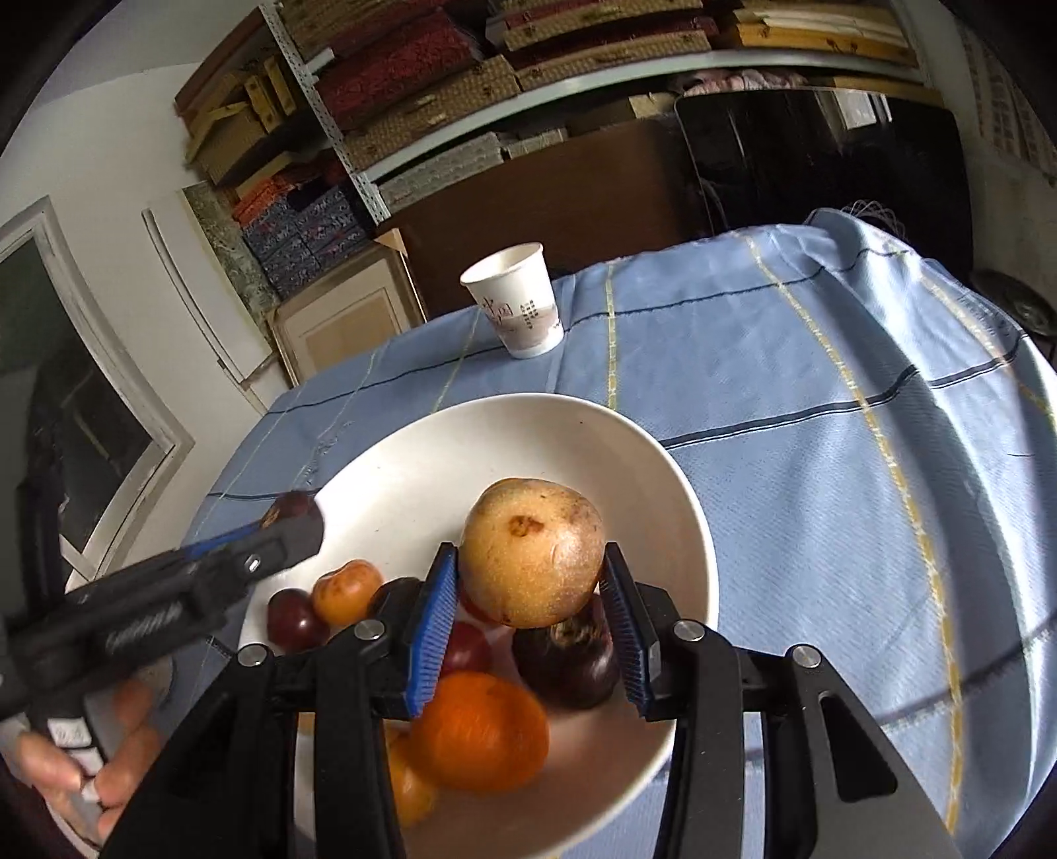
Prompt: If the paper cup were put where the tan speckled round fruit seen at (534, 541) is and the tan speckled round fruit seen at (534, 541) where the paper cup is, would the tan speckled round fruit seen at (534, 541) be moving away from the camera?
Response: yes

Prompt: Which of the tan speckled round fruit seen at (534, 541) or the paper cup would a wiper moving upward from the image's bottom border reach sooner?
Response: the tan speckled round fruit

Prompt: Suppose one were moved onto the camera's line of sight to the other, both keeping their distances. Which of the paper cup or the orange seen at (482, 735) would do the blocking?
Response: the orange

